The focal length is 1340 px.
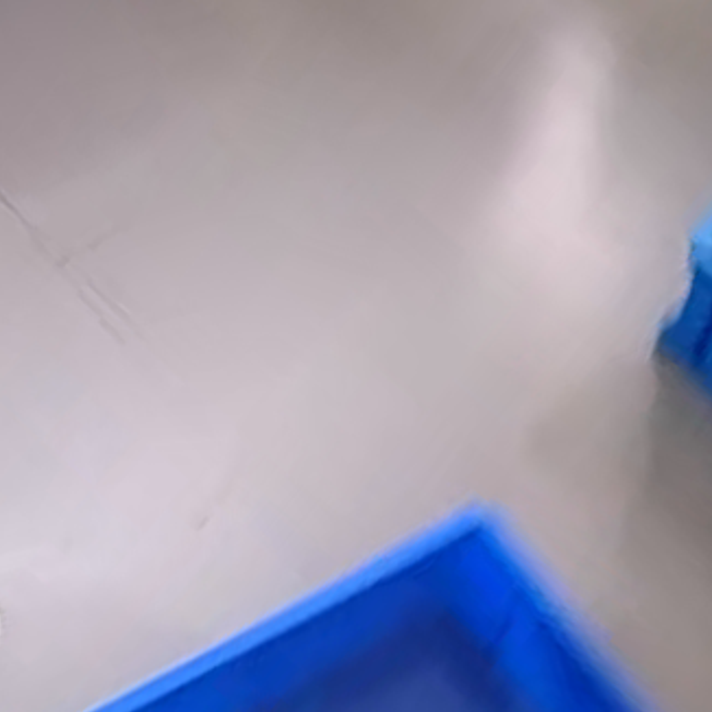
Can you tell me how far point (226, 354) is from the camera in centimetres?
137.0

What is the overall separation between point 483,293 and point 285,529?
37.8 cm

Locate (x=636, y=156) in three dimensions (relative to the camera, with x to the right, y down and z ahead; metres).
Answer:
(0.307, -0.219, 1.547)

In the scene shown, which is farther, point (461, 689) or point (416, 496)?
point (416, 496)

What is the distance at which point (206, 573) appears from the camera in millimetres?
1237

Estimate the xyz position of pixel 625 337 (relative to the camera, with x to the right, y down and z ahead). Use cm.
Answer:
(27.8, -1.7, 144.0)

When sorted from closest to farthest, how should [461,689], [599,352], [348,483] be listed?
[461,689] → [348,483] → [599,352]

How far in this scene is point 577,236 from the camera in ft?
4.952

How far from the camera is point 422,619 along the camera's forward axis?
112.6 centimetres

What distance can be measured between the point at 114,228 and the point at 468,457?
466mm

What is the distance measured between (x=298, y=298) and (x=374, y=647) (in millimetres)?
454

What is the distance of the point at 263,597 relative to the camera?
122.2 centimetres

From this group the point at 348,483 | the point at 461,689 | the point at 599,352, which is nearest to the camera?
the point at 461,689

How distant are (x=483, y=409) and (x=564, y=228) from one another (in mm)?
250

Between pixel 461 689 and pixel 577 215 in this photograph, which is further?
pixel 577 215

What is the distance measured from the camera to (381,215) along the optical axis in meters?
1.548

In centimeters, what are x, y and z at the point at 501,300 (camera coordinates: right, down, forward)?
(15.4, -5.8, 147.4)

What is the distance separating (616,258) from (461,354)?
0.686ft

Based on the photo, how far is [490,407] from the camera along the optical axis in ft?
4.573

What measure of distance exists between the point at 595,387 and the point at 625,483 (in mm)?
117

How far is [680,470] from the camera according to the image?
134.2 centimetres

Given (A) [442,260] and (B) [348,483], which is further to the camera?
(A) [442,260]

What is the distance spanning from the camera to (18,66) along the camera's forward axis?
1.602m
